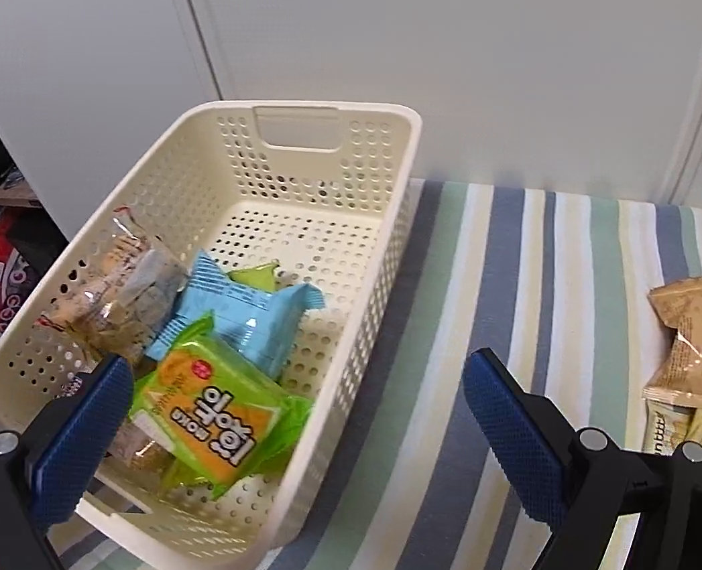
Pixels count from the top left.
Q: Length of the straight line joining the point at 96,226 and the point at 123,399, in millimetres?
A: 202
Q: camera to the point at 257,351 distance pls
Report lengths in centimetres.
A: 20.9
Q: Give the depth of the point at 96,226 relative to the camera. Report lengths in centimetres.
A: 24.4
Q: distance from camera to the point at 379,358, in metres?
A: 0.275
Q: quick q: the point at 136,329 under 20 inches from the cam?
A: Yes.
